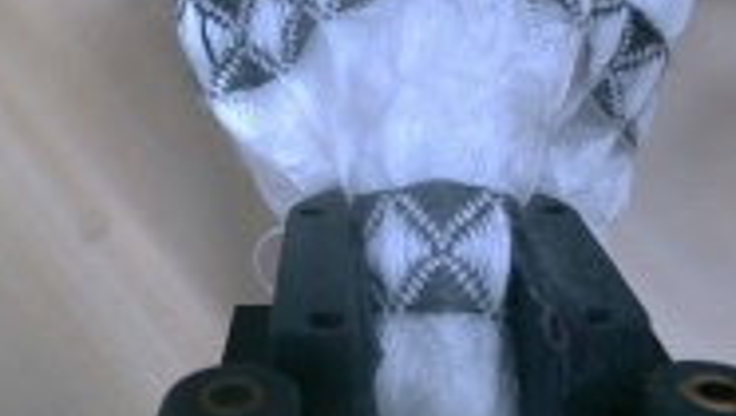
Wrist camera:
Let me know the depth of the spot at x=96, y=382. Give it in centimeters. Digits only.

15.2

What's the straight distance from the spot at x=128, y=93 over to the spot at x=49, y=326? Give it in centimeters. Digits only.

4.7

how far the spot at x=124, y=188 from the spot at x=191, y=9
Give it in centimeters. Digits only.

7.7

